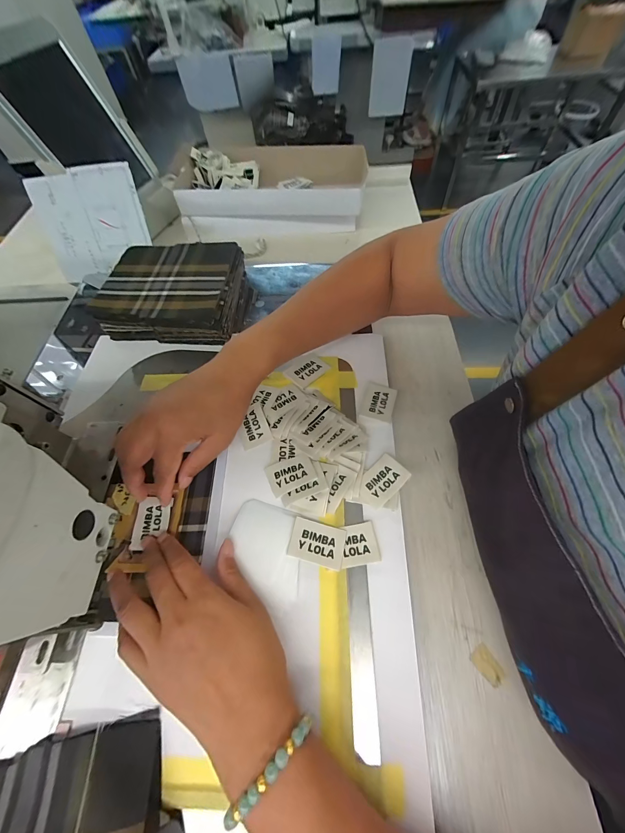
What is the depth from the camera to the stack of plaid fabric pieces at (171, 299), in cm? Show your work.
Opposite edges: (91, 300), (251, 299)
Physical size parallel to the image plane ≈ 22.5 cm
Size in pixels = √((251 − 91)² + (300 − 299)²) = 160 px
Focal length ≈ 290 px
Distance = focal length × physical size / size in pixels = 290 × 22.5 / 160 = 40.8 cm
